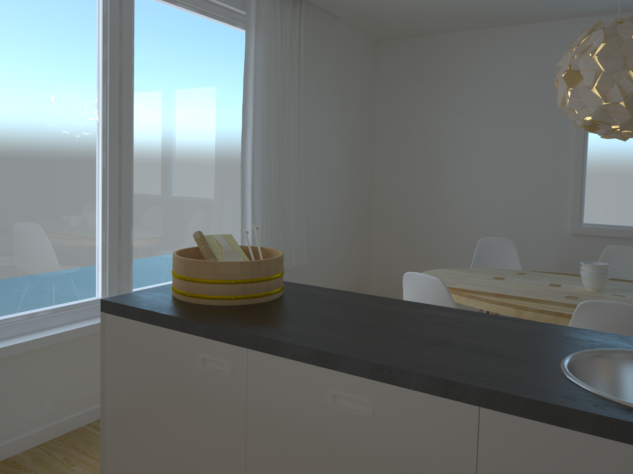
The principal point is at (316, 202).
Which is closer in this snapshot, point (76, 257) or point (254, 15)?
point (76, 257)

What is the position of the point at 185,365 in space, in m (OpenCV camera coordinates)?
(-0.37, 0.46, 1.54)

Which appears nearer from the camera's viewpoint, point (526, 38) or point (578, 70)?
point (578, 70)

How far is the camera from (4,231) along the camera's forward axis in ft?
8.46

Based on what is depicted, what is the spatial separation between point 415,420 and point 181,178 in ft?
8.68

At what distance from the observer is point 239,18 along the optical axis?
3850 mm

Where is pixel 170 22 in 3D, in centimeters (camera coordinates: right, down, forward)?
(-90, -111, 336)

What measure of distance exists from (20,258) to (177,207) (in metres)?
1.03

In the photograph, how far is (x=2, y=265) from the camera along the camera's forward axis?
8.46ft

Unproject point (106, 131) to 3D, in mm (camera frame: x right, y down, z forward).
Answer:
(-1152, -389, 3003)

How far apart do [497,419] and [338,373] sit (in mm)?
364

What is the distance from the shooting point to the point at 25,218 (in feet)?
8.73

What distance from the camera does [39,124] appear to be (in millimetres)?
2696

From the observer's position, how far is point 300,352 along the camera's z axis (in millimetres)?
1331

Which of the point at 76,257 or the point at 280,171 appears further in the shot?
the point at 280,171

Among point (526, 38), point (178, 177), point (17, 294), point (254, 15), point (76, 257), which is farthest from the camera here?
point (526, 38)

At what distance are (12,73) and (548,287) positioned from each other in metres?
3.07

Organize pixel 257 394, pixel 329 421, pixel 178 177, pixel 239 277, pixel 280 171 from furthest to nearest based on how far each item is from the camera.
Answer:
pixel 280 171 > pixel 178 177 > pixel 239 277 > pixel 257 394 > pixel 329 421

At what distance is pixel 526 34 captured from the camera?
479 cm

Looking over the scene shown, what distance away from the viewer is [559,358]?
1.28 m

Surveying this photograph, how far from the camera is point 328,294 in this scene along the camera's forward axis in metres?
1.88

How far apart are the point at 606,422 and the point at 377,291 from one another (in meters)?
4.71

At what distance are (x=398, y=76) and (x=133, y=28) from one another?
2.99m
